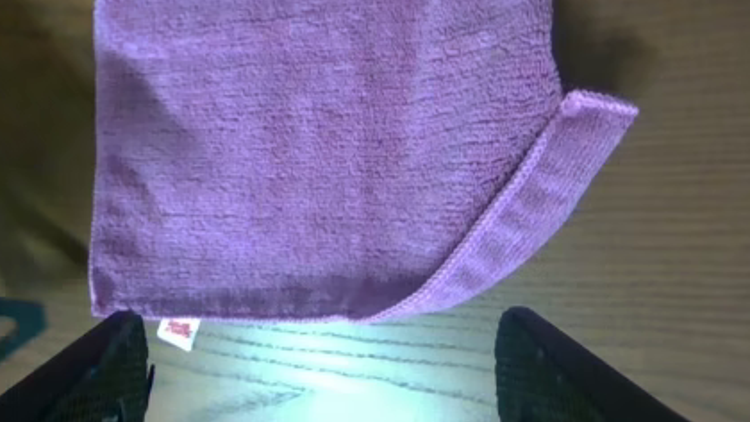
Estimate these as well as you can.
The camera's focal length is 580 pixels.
### To make more packing room between the gripper and the white tag at column 179, row 328, which direction should the white tag at column 179, row 328 be pushed, as seen from the camera, left or right?
left

### If I crop the image to keep only what lies left of the gripper, will the white tag at column 179, row 328 still be in the crop?
yes

